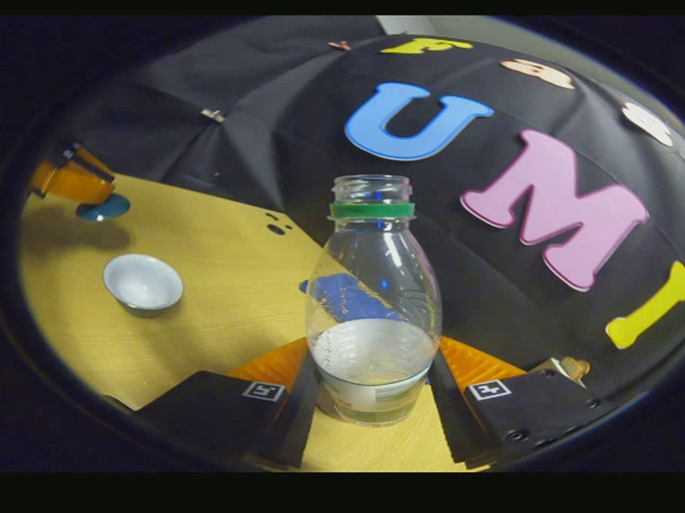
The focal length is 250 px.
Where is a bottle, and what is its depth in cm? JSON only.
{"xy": [373, 299], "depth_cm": 9.3}
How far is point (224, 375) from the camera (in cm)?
7.9
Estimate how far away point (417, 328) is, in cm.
9.7
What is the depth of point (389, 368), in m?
0.098
